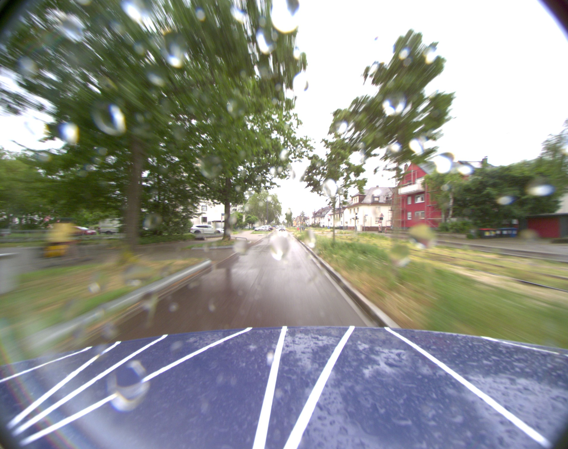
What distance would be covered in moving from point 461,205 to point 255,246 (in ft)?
84.1

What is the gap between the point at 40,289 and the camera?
176 inches

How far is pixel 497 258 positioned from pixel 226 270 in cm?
1279

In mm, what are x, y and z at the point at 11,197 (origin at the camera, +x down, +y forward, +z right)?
(-3239, 21893, -30053)

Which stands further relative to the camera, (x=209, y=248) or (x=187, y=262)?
(x=209, y=248)

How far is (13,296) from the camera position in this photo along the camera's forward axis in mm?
4032

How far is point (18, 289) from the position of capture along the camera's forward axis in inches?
181

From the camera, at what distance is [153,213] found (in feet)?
47.9

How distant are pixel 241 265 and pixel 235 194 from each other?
25.5 ft

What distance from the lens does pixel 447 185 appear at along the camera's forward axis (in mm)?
23236

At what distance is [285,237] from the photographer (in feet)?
85.1

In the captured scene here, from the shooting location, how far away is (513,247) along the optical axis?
14678 mm

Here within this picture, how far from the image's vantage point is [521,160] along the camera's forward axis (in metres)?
22.5

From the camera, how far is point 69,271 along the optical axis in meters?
6.42

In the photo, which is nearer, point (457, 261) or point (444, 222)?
point (457, 261)

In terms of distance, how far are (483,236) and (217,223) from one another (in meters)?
44.1

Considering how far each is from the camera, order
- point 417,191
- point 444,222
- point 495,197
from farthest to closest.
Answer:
1. point 417,191
2. point 444,222
3. point 495,197

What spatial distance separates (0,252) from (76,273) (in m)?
11.0

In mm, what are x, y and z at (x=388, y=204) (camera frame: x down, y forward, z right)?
(-5601, 49218, 25451)

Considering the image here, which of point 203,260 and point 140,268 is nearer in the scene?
point 140,268

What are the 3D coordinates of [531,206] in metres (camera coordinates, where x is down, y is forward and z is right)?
(-2.16, 21.28, 26.28)

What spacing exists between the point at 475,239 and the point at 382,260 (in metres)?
22.4

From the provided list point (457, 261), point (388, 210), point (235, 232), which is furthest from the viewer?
point (388, 210)
